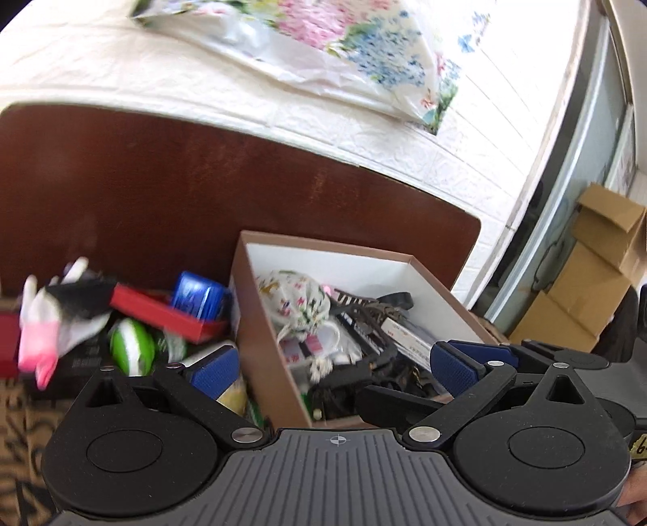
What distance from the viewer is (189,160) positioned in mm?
298

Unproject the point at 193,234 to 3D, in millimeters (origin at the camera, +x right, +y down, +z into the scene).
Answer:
(-177, -50, 346)

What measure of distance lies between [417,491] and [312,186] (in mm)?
382

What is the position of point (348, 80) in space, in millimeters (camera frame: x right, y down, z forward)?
(16, -248, 329)

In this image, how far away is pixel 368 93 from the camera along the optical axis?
0.353 m

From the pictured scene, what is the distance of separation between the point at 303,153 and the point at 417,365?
0.985 feet

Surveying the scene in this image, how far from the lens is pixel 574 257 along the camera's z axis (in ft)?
3.249

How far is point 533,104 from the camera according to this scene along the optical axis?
0.559m

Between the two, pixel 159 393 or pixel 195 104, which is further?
pixel 195 104

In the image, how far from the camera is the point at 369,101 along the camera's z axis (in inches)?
14.41

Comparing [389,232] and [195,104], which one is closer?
[195,104]

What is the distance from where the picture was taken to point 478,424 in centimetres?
6.2

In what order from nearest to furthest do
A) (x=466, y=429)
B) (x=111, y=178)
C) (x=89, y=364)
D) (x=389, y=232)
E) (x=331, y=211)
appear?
(x=466, y=429)
(x=89, y=364)
(x=111, y=178)
(x=331, y=211)
(x=389, y=232)

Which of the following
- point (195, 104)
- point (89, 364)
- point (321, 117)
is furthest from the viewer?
point (321, 117)

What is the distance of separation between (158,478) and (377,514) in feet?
0.140

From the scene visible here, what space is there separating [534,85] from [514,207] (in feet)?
1.166

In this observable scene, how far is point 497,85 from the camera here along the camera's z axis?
1.554 feet

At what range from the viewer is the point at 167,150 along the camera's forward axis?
278 millimetres

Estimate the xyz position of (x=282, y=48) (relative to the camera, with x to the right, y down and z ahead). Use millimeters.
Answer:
(-62, -263, 274)

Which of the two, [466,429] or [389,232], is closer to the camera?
[466,429]

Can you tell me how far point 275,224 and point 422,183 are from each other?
290 mm

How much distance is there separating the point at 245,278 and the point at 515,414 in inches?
11.81

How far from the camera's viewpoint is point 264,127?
0.342 metres
